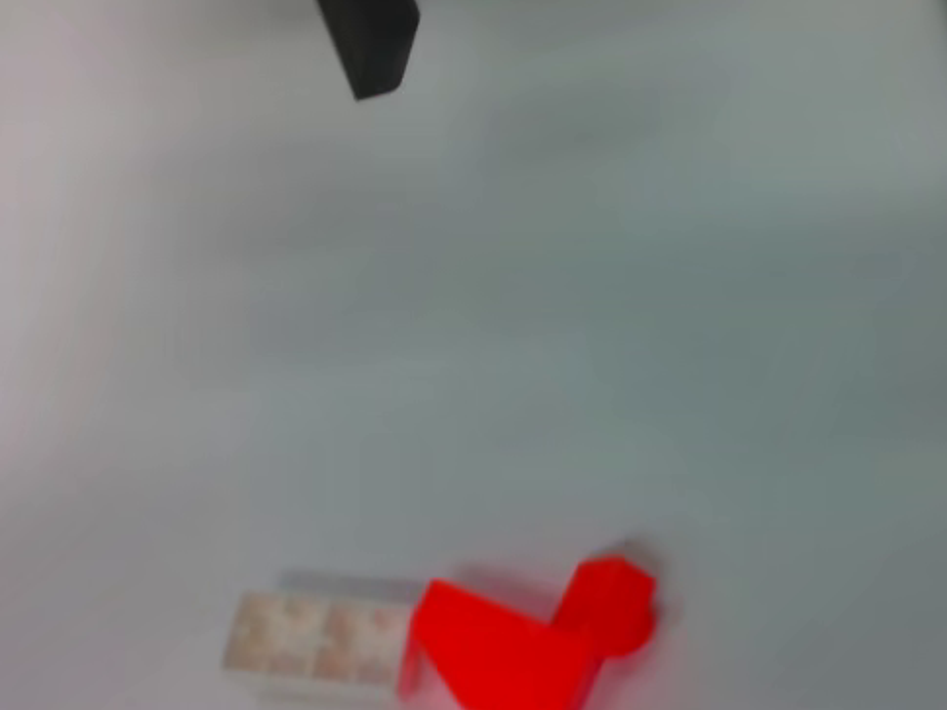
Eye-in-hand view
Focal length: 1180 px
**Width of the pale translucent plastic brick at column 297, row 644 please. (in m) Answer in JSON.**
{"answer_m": 0.016}

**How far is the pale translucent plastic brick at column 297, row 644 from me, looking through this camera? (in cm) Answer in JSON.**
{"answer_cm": 20.5}

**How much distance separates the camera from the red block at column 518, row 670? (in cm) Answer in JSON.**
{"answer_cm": 19.9}

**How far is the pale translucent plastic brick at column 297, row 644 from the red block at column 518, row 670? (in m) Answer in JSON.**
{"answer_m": 0.039}

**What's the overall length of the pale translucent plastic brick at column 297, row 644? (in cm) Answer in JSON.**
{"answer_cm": 3.2}

